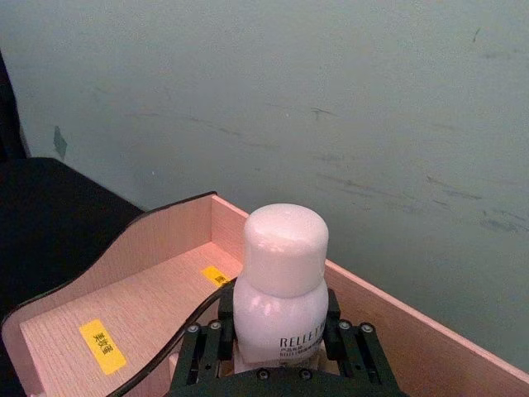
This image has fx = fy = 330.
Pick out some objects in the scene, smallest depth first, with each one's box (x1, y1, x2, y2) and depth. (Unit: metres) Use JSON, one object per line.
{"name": "yellow sticker label", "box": [79, 319, 126, 375], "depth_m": 0.210}
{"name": "yellow sticker label", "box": [202, 266, 230, 287], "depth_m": 0.277}

